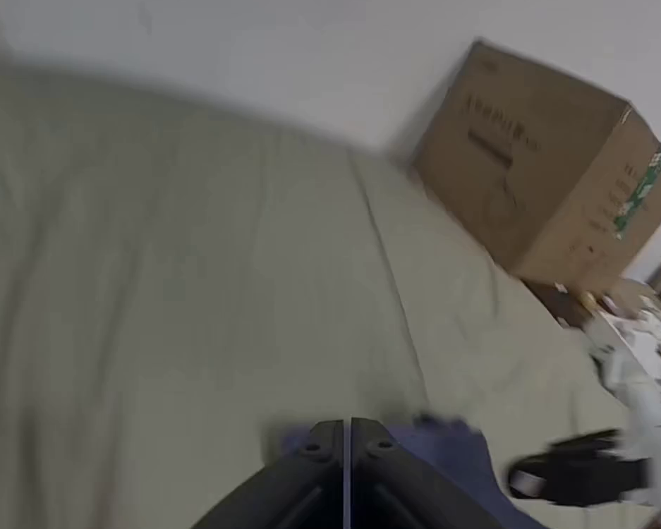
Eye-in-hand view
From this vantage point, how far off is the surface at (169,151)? I'd estimate 64.6 cm.
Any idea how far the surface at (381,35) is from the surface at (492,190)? Just about 54.2 cm.
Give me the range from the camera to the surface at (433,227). Roughly 91.1 cm.
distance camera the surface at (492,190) It's roughly 97.4 cm from the lens.
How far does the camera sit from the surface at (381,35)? It's roughly 102.2 cm from the lens.
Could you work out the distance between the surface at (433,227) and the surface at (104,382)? I get 78.0 cm.
